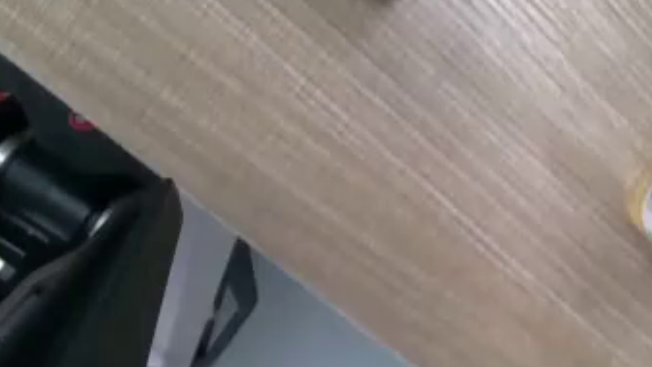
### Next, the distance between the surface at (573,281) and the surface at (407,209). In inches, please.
Somewhere around 3.1 in.

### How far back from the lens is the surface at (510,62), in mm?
246 mm.

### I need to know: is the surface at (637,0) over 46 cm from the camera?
no

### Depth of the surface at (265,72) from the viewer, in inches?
I'd estimate 9.9 in.

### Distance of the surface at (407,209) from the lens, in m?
0.258 m, roughly.

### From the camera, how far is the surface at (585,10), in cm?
Roughly 24.1 cm from the viewpoint.

